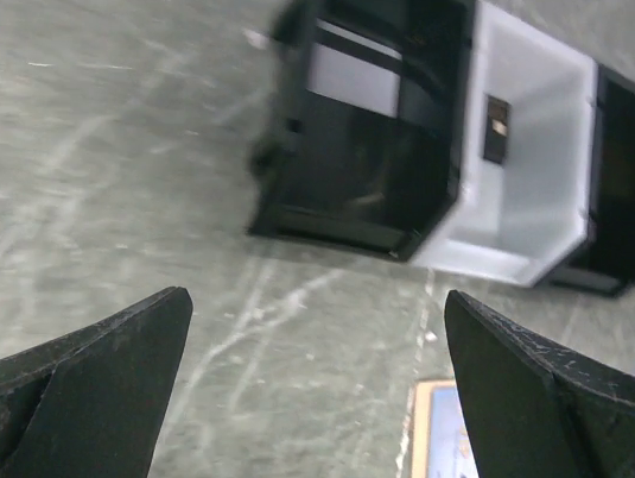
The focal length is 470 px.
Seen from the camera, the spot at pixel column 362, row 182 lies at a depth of 35 cm.
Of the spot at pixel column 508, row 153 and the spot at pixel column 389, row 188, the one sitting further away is the spot at pixel column 508, row 153.
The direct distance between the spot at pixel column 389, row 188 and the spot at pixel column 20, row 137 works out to 24 cm.
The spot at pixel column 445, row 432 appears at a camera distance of 37 cm.
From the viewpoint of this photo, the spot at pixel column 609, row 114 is 40 cm away.
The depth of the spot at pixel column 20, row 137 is 26 cm.
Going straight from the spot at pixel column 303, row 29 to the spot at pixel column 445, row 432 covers 31 cm.
